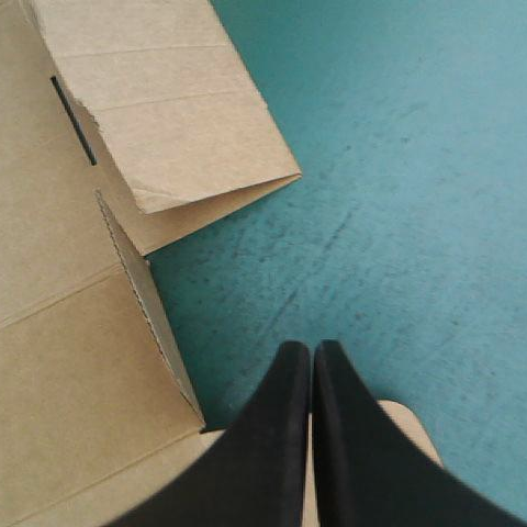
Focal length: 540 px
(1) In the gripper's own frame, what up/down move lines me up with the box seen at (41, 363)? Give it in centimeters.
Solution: down by 9.7 cm
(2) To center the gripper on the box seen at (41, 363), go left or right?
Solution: left
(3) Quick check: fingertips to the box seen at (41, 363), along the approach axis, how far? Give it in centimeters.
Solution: ~15.2 cm
